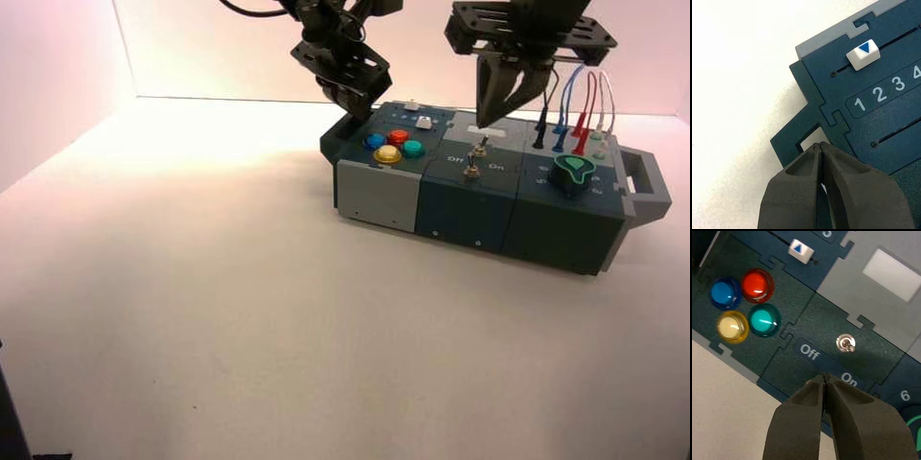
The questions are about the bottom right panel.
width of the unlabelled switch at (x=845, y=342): 1.8 cm
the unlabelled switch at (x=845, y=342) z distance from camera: 19.2 cm
